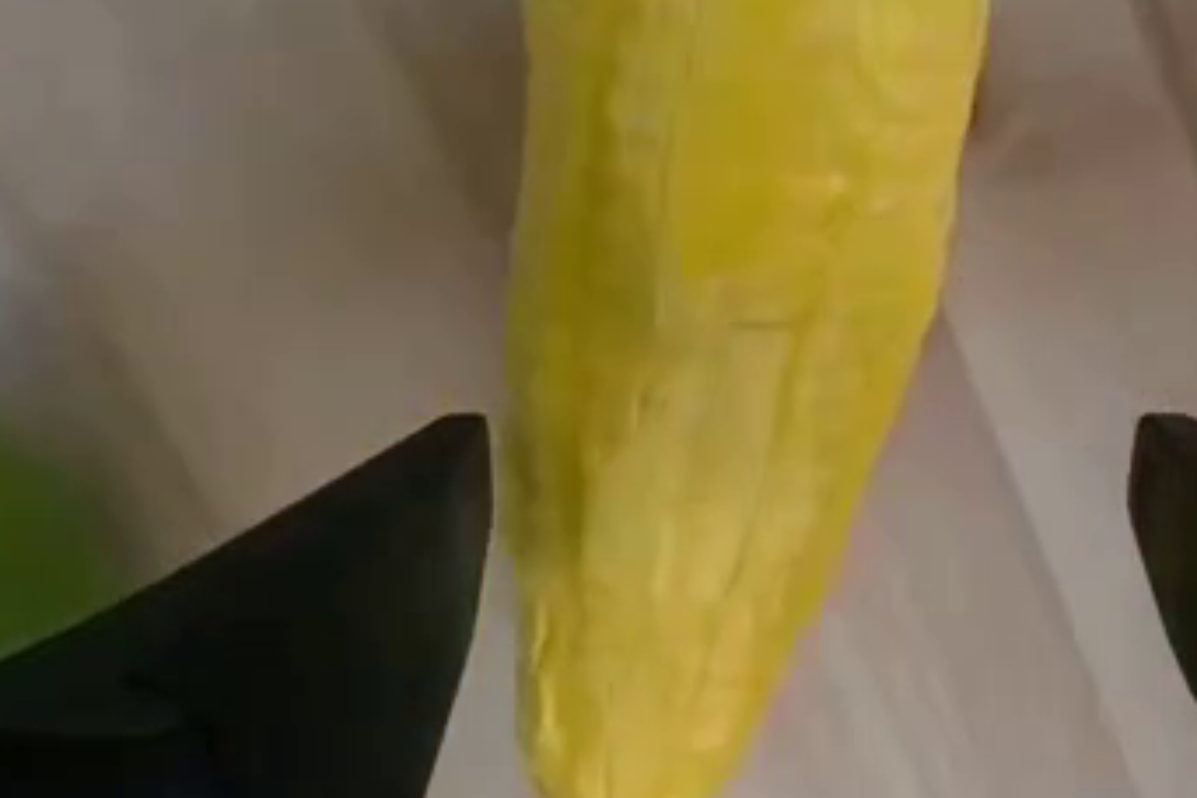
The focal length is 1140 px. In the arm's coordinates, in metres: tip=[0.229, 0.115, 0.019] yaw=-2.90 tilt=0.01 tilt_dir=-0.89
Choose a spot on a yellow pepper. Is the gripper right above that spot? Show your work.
Yellow pepper: pixel (736, 292)
Where the gripper would land: (838, 476)
Offset right in the image: about -0.010 m
Offset up in the image: about 0.023 m
Image right, in the arm's axes = (cos(yaw), sin(yaw)) = (cos(-2.90), sin(-2.90)) = (-0.971, -0.239)
Image up, in the arm's axes = (-sin(yaw), cos(yaw)) = (0.239, -0.971)
Move = offset right * image right + offset up * image up = -0.010 * (-0.971, -0.239) + 0.023 * (0.239, -0.971) = (0.015, -0.020) m
Target = tip + move = (0.229, 0.115) + (0.015, -0.020) = (0.244, 0.095) m
Length of the move = sqrt(0.015^2 + (-0.020)^2) = 0.025 m
Lined up (within 0.02 m)? 0.025 >= 0.02, so no
